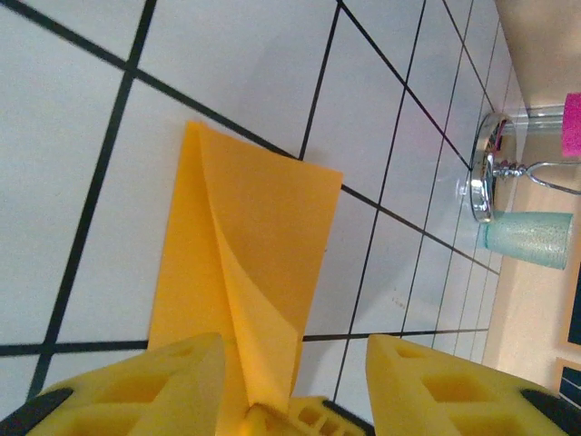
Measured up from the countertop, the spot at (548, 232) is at 78 millimetres.
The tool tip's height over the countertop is 77 millimetres.
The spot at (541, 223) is 69 millimetres above the countertop.
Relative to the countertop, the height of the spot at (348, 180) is 0 millimetres.
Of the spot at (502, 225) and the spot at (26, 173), the spot at (502, 225) is higher.
